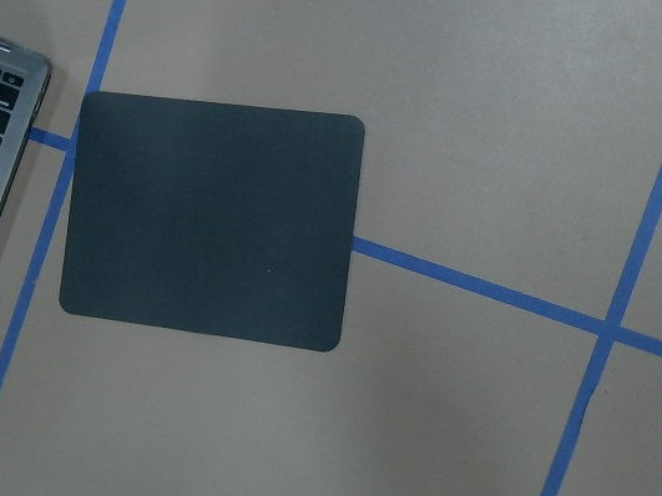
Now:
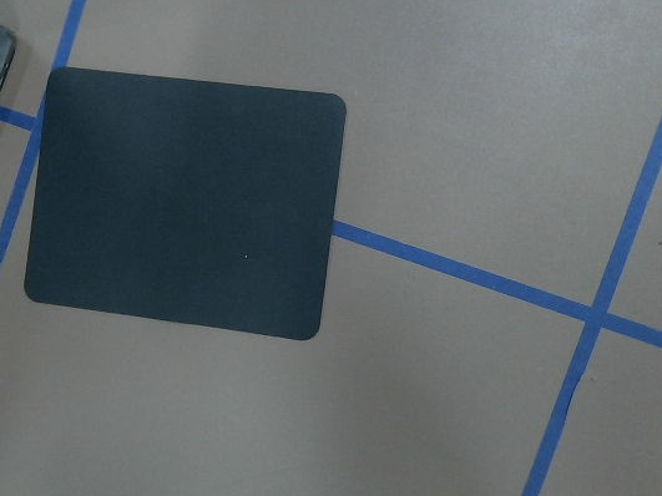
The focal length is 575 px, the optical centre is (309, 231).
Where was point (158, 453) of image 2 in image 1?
[186, 459]
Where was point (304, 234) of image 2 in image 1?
[325, 250]
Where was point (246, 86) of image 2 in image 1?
[269, 109]
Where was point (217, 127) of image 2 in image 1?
[241, 148]
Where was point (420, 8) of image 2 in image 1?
[436, 33]
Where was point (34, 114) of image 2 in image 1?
[68, 135]
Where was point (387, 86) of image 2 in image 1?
[404, 108]
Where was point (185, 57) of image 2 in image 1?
[211, 82]
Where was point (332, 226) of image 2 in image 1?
[352, 242]
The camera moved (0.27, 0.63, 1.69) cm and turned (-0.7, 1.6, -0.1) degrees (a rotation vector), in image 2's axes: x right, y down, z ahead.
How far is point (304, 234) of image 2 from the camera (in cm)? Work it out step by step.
In image 1: (325, 250)
Lens distortion: small
Corrected for the turn = (325, 250) rotated by (0.7, -1.6, 0.1) degrees = (309, 243)
Parallax in y = 243 - 234 = 9 px, too small to triangulate
Depth ~ 38.4 cm
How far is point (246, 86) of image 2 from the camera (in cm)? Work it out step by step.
In image 1: (269, 109)
Lens distortion: small
Corrected for the turn = (269, 109) rotated by (0.7, -1.6, 0.1) degrees = (253, 101)
Parallax in y = 101 - 86 = 15 px
Pixels from centre = 101 - 231 = -130 px
Depth = (focal length * move down - pixels from centre * move ahead) / parallax = (575 * 0.63 - (-130) * 1.69) / 15 = (362.25 - (-219.7)) / 15 = 581.95 / 15 = 38.8 cm
